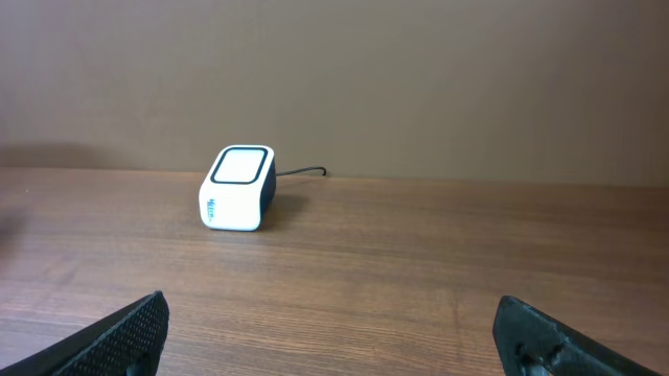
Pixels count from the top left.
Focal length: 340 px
Q: Find the depth of point [307, 264].
A: 16.2 inches
Q: Which is closest to the camera between point [28, 39] and point [480, 20]?
A: Point [480, 20]
Q: Camera-wise, point [128, 349] or point [300, 108], which is closer?
A: Point [128, 349]
Q: whats closer to the camera point [470, 127] or point [148, 307]
A: Point [148, 307]
